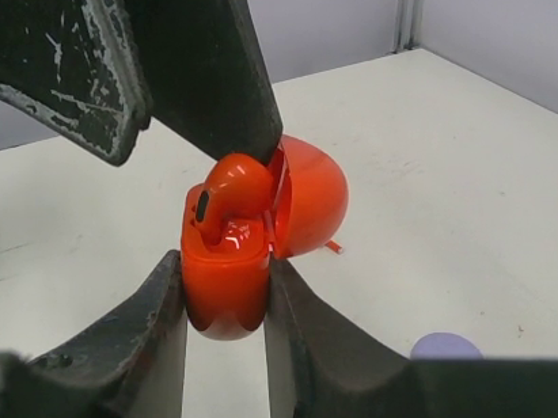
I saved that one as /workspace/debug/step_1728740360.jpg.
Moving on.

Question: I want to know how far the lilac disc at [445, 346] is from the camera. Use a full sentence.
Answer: The lilac disc at [445, 346] appears at a camera distance of 14.8 inches.

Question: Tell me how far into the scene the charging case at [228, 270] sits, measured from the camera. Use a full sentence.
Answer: Along the camera's viewing axis, the charging case at [228, 270] is 4.4 inches out.

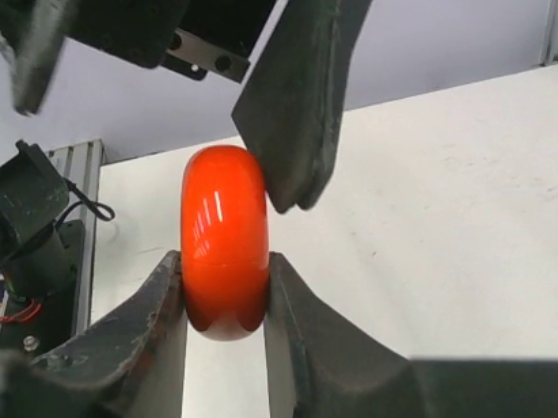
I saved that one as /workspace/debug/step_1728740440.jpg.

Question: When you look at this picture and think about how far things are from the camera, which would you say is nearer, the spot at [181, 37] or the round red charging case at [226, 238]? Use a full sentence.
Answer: Between the spot at [181, 37] and the round red charging case at [226, 238], the one closer to the camera is the round red charging case at [226, 238].

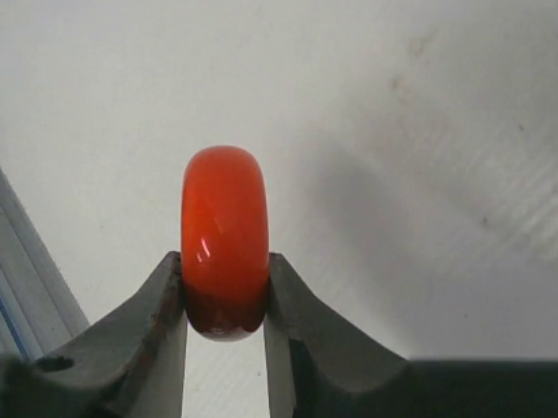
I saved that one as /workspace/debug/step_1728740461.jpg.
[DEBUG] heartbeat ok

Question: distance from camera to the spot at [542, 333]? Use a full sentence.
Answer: The camera sees the spot at [542, 333] at a depth of 6.1 inches.

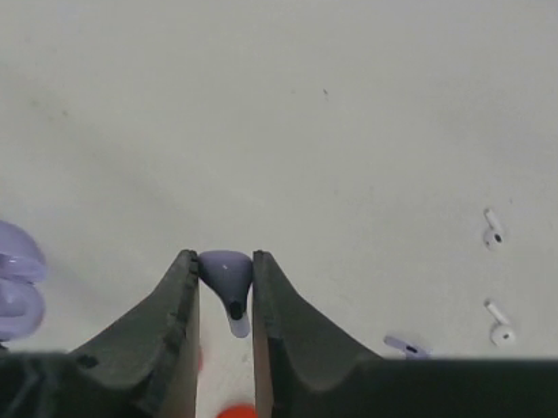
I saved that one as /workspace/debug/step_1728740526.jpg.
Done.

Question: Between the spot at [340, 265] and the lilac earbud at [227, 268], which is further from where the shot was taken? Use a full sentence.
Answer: Given the lilac earbud at [227, 268] and the spot at [340, 265], the farther one from the lens is the spot at [340, 265].

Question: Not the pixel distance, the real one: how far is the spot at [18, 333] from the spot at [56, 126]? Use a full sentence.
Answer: The distance of the spot at [18, 333] from the spot at [56, 126] is about 12.4 inches.

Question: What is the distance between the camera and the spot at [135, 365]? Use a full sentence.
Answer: The distance between the camera and the spot at [135, 365] comes out to 2.8 inches.

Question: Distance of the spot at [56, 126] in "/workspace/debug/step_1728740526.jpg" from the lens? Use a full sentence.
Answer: In camera coordinates, the spot at [56, 126] in "/workspace/debug/step_1728740526.jpg" has a depth of 18.3 inches.

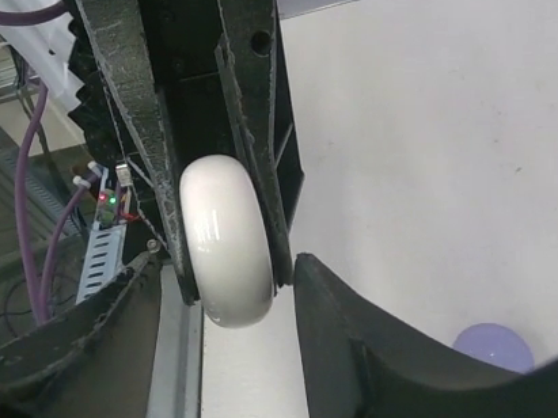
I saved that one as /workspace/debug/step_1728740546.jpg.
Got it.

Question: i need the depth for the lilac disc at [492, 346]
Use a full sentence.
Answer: The lilac disc at [492, 346] sits 14.1 inches from the camera.

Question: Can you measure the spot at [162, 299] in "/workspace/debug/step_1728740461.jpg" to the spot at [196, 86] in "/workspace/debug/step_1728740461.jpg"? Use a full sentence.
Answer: The spot at [162, 299] in "/workspace/debug/step_1728740461.jpg" and the spot at [196, 86] in "/workspace/debug/step_1728740461.jpg" sit about 5.8 inches from each other.

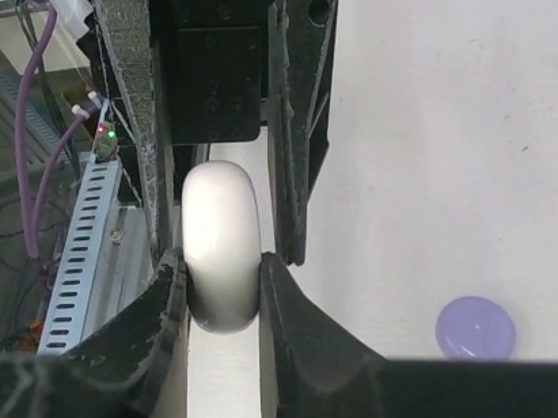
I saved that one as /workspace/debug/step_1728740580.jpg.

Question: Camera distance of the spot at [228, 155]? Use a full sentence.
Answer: The distance from the camera to the spot at [228, 155] is 19.3 inches.

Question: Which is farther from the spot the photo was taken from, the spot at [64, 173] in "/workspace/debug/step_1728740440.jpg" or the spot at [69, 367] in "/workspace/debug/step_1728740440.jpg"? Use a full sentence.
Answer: Of the pair the spot at [64, 173] in "/workspace/debug/step_1728740440.jpg" and the spot at [69, 367] in "/workspace/debug/step_1728740440.jpg", the one farther out is the spot at [64, 173] in "/workspace/debug/step_1728740440.jpg".

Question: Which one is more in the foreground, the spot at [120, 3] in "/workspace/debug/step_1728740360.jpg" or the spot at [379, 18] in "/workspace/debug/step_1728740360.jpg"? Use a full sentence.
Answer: Measured from the camera, the closer of the spot at [120, 3] in "/workspace/debug/step_1728740360.jpg" and the spot at [379, 18] in "/workspace/debug/step_1728740360.jpg" is the spot at [120, 3] in "/workspace/debug/step_1728740360.jpg".

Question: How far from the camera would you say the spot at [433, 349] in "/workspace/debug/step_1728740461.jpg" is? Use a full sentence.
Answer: The photo places the spot at [433, 349] in "/workspace/debug/step_1728740461.jpg" at a depth of 6.8 inches.

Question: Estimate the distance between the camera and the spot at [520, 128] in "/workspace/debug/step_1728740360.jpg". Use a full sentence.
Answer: Along the camera's viewing axis, the spot at [520, 128] in "/workspace/debug/step_1728740360.jpg" is 25.4 inches out.

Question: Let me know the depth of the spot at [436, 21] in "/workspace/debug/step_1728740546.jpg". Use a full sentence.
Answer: The camera depth at the spot at [436, 21] in "/workspace/debug/step_1728740546.jpg" is 22.8 inches.

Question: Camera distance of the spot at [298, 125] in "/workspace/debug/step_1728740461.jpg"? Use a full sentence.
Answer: As far as I can tell, the spot at [298, 125] in "/workspace/debug/step_1728740461.jpg" is 7.9 inches from the camera.

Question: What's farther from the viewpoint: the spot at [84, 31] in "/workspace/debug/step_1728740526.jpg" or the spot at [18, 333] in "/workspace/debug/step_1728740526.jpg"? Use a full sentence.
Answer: From the camera's viewpoint, the farther of the spot at [84, 31] in "/workspace/debug/step_1728740526.jpg" and the spot at [18, 333] in "/workspace/debug/step_1728740526.jpg" is the spot at [84, 31] in "/workspace/debug/step_1728740526.jpg".

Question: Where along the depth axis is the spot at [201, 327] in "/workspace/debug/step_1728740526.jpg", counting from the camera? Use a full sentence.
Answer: The z-distance from the camera to the spot at [201, 327] in "/workspace/debug/step_1728740526.jpg" is 15.9 inches.

